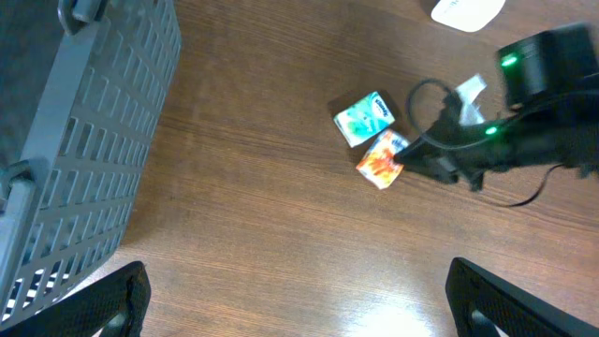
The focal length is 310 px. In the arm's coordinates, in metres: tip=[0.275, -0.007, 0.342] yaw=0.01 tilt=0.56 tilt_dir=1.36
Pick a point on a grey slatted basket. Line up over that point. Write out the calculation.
Grey slatted basket: pixel (67, 210)
Going straight down, the gripper lands at: (266, 212)
Gap right in the image ≈ -0.161 m
Gap up in the image ≈ 0.013 m
Image right, in the arm's axes = (cos(yaw), sin(yaw)) = (cos(0.01), sin(0.01)) = (1.000, 0.010)
Image up, in the arm's axes = (-sin(yaw), cos(yaw)) = (-0.010, 1.000)
Move = gap right * image right + gap up * image up = -0.161 * (1.000, 0.010) + 0.013 * (-0.010, 1.000) = (-0.161, 0.011) m
Goal = tip + move = (0.275, -0.007) + (-0.161, 0.011) = (0.114, 0.004) m
Distance to move = sqrt((-0.161)^2 + 0.011^2) = 0.161 m
Already lined up (within 0.02 m)? 0.161 >= 0.02, so no
